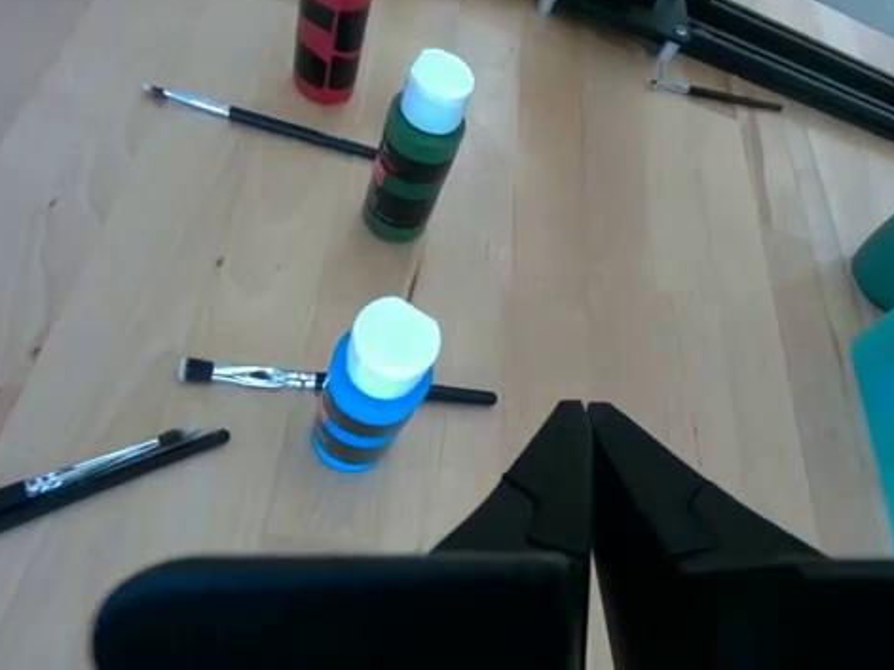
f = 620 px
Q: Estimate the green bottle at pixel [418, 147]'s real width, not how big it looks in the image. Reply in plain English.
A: About 3.2 centimetres across.
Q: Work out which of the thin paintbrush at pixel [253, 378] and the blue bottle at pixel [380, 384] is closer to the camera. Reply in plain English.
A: The blue bottle, it seems.
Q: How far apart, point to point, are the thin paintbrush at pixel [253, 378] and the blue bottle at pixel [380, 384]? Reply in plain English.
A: Roughly 10.4 centimetres.
